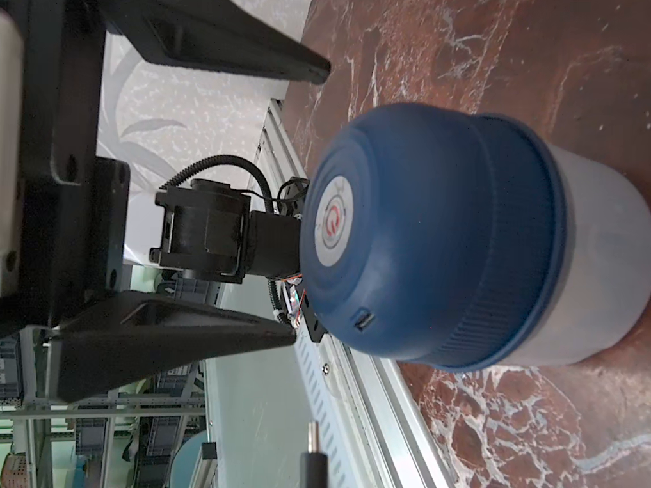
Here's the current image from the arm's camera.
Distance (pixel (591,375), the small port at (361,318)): 11.1 centimeters
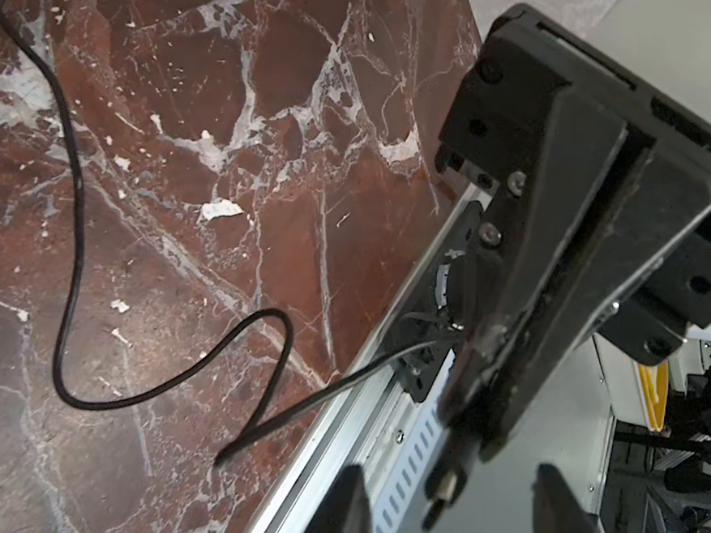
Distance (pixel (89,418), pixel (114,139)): 12.6 centimeters
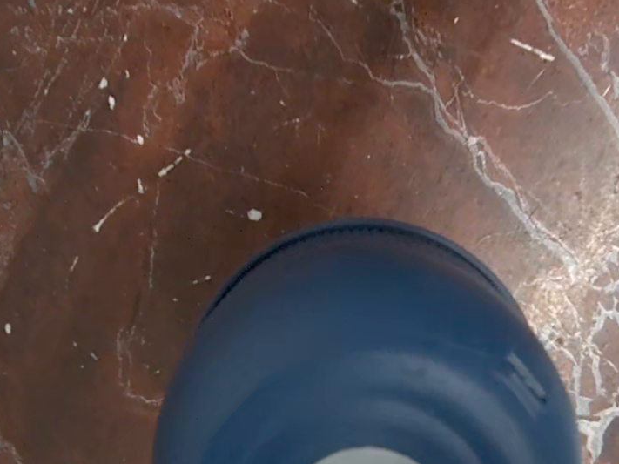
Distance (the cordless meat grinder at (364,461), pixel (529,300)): 13.0 centimeters
